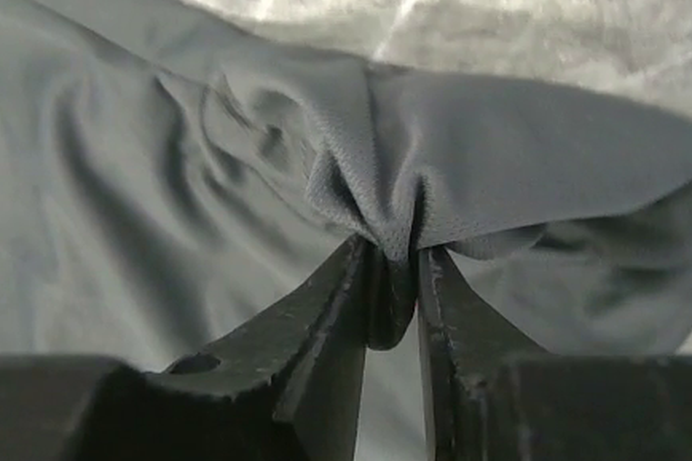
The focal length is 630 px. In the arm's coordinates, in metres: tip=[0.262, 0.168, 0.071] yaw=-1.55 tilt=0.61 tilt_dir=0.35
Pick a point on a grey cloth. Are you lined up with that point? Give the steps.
Grey cloth: pixel (123, 171)
Spot straight below the gripper: (392, 250)
Offset right in the picture ≈ -0.113 m
Offset up in the picture ≈ -0.004 m
Picture right, in the arm's axes = (cos(yaw), sin(yaw)) = (cos(-1.55), sin(-1.55)) = (0.021, -1.000)
Picture up, in the arm's axes = (-sin(yaw), cos(yaw)) = (1.000, 0.021)
Move = offset right × picture right + offset up × picture up = -0.113 × (0.021, -1.000) + (-0.004) × (1.000, 0.021) = (-0.006, 0.113) m
New position = tip + move = (0.262, 0.168) + (-0.006, 0.113) = (0.256, 0.281) m
Length of the move = √((-0.006)² + 0.113²) = 0.113 m
Lined up (within 0.02 m)? 0.113 ≥ 0.02, so no
